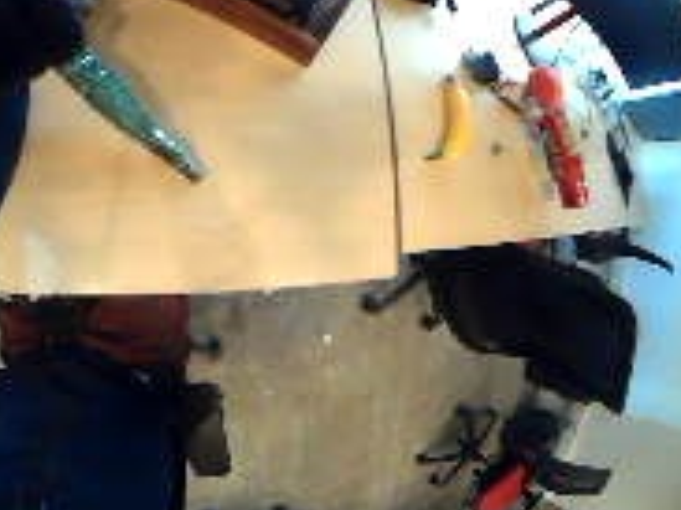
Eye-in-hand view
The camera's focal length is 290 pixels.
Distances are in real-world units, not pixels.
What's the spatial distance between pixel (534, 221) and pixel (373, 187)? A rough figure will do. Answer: 0.32 m
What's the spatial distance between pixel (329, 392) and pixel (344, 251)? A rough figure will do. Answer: 1.24 m
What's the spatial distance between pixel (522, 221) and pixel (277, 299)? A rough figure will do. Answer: 0.96 m
